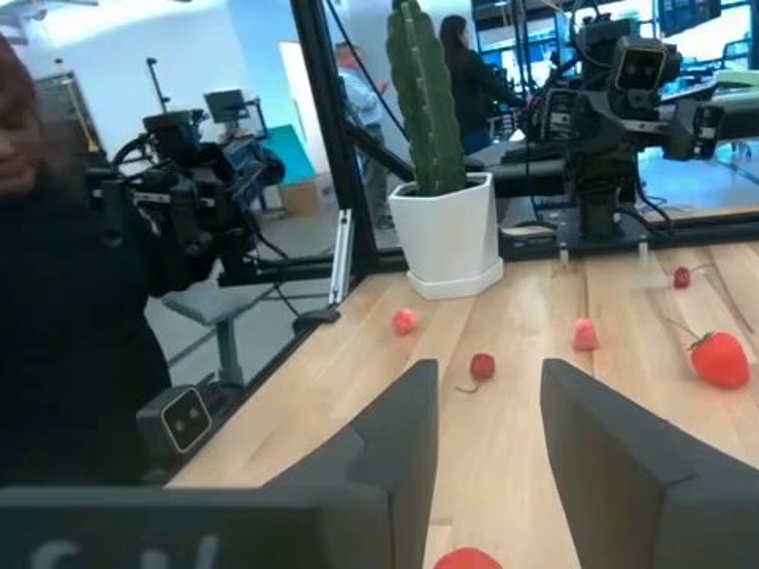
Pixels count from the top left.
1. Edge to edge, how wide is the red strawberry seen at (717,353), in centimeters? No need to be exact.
4 centimeters.
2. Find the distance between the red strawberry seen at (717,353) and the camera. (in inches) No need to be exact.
16 inches.
